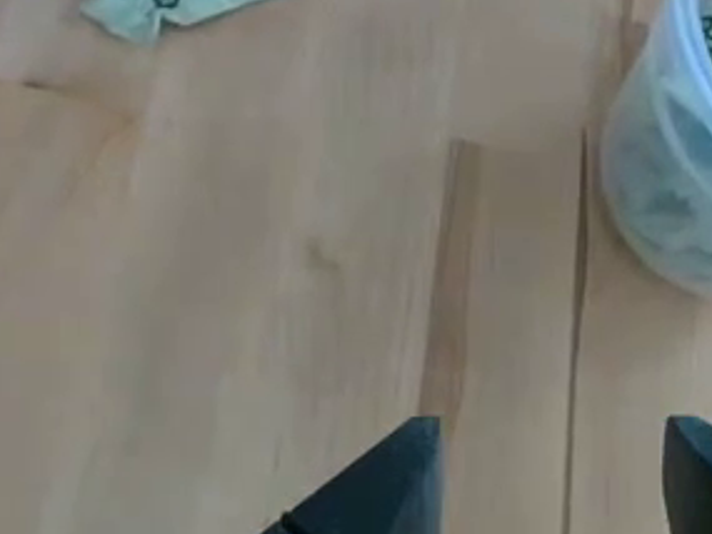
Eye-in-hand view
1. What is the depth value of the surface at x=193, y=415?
About 0.216 meters
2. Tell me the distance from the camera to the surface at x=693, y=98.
About 0.177 meters
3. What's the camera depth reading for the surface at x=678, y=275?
About 0.232 meters
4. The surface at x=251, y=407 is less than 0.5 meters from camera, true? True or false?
True
